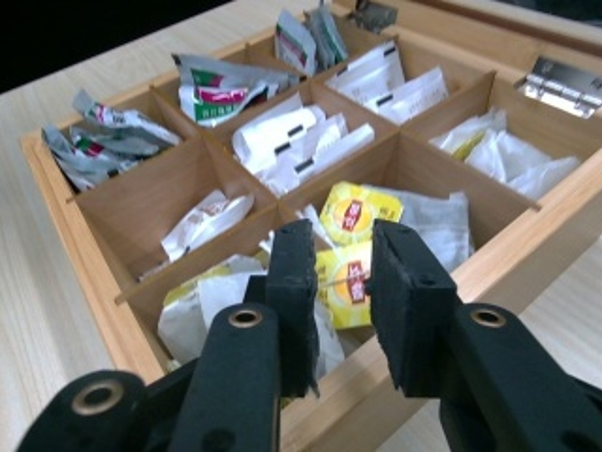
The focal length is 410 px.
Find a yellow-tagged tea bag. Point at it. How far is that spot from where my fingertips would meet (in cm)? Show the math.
Where the fingertips would meet: at (338, 249), depth ≈ 11.2 cm
Yellow-tagged tea bag: at (343, 262), depth ≈ 14.6 cm
Forward = object depth − fingertip depth = 14.6 − 11.2 = 3.4 cm
Right of the fingertips ≈ 0.4 cm
Down from the fingertips ≈ 0.7 cm
Total distance = √(forward² + right² + down²) = √(3.4² + 0.4² + 0.7²) = 3.5 cm
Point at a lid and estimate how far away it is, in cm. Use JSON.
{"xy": [518, 36], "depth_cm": 21.1}
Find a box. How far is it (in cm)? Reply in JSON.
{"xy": [531, 232], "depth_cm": 14.4}
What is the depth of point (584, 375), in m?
0.181
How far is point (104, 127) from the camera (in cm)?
21.7
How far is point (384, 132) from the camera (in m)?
0.197
